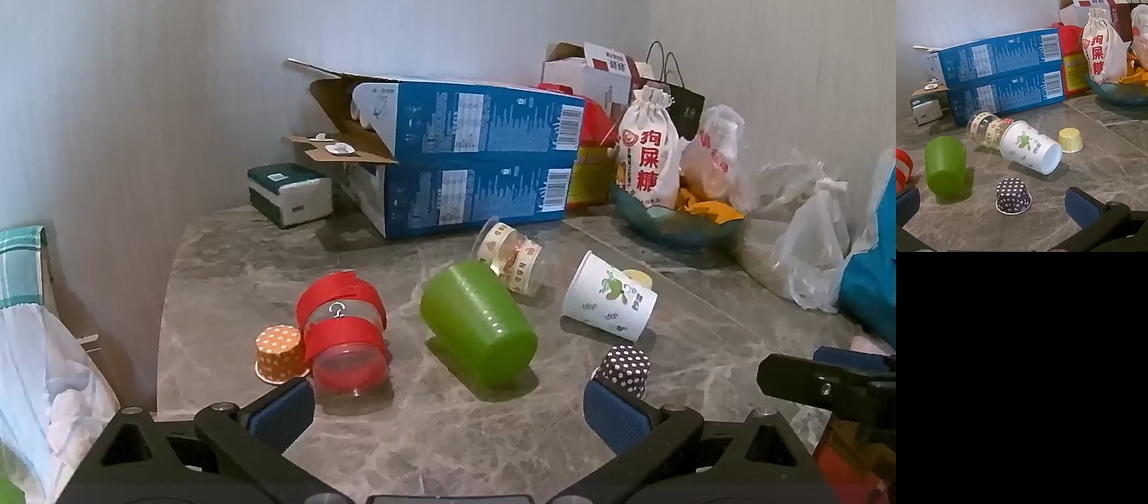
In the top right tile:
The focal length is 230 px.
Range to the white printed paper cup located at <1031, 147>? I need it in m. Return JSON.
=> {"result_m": 0.320}
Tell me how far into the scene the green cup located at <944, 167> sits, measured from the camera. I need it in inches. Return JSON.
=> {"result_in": 12.0}
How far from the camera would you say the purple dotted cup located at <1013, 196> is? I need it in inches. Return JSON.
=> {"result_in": 10.8}
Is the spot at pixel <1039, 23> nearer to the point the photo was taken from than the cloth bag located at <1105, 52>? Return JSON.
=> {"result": false}
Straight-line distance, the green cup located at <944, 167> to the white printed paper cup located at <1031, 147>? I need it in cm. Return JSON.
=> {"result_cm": 12.6}
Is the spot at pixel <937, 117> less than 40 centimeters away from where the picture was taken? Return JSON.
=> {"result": false}
